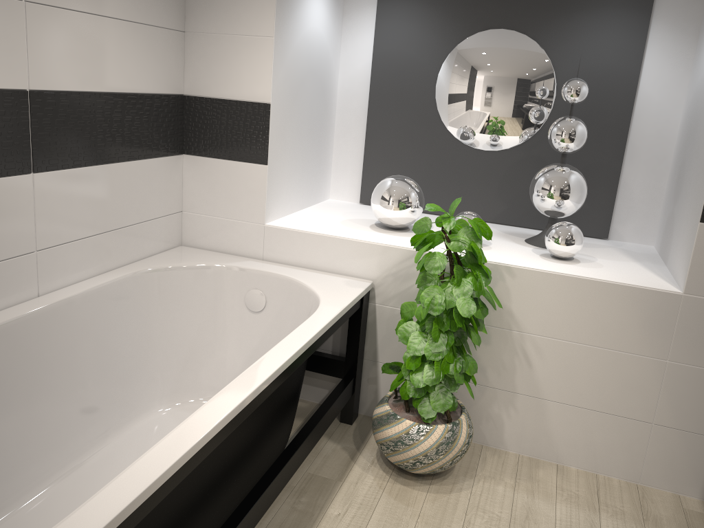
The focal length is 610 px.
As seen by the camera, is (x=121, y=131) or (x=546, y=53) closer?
(x=121, y=131)

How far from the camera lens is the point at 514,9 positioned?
3074 millimetres

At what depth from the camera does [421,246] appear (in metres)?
2.51

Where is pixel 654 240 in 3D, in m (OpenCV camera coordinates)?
(1.54, -0.02, 3.11)

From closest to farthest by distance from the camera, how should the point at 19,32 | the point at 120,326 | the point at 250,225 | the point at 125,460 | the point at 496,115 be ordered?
the point at 19,32, the point at 125,460, the point at 120,326, the point at 250,225, the point at 496,115

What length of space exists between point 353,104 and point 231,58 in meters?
0.92

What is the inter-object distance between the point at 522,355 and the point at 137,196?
5.90 ft

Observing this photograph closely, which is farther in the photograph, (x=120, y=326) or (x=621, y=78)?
(x=621, y=78)

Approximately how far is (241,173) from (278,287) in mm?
571

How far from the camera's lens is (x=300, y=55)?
9.64ft

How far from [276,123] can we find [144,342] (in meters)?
1.14

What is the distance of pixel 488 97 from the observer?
3.15 metres

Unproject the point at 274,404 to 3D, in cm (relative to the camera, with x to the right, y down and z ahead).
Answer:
(-27, 56, 213)

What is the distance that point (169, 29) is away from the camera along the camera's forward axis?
2683mm

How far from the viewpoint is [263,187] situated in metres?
2.83

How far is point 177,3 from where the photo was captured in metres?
2.70

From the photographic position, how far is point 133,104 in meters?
2.54

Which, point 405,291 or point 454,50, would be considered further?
point 454,50

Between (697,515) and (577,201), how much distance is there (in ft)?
4.45

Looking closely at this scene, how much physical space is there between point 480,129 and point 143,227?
1.77m

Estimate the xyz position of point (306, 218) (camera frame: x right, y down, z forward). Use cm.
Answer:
(-23, -13, 306)

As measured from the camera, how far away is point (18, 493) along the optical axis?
206cm

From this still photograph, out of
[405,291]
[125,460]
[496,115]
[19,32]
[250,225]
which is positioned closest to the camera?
[19,32]
